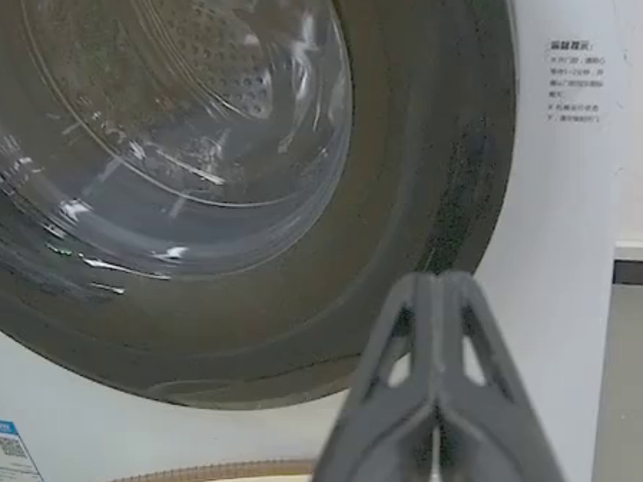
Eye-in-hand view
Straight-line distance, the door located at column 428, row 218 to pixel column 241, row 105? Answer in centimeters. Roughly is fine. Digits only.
18
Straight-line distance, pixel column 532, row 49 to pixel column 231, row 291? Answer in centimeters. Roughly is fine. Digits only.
26
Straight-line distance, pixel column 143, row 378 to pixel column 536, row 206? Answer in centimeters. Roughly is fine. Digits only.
32
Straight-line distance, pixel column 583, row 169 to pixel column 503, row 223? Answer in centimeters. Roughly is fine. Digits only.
6
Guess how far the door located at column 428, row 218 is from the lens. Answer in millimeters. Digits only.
404
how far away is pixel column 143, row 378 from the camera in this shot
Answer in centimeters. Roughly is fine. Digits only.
55
